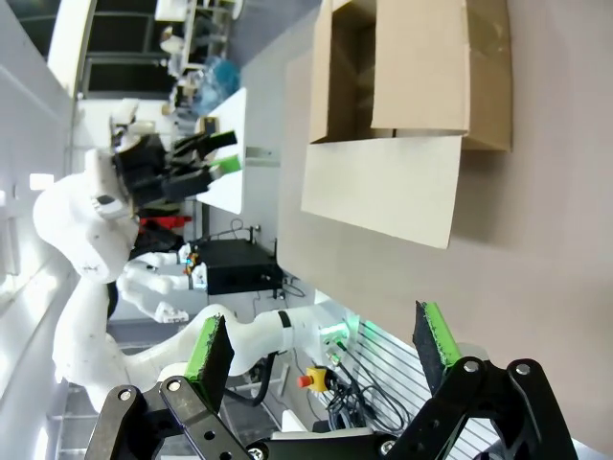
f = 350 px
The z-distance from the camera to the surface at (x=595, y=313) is 28.2cm.
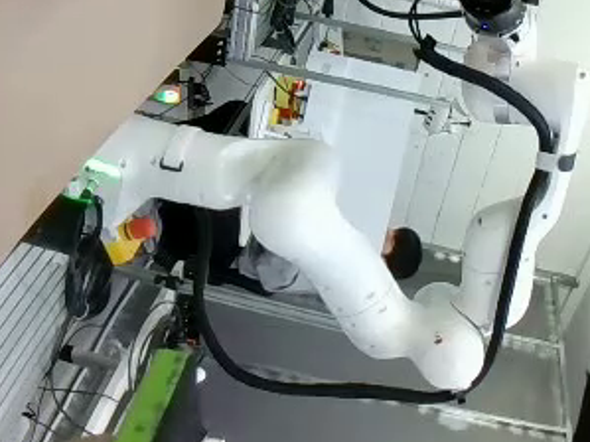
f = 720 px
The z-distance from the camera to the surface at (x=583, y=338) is 401.1cm.
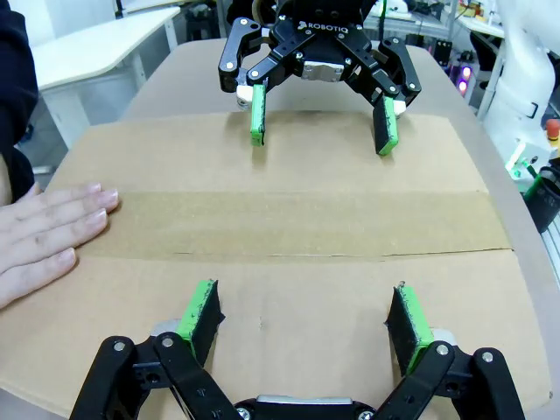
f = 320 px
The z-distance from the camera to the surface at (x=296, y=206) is 19.0cm.
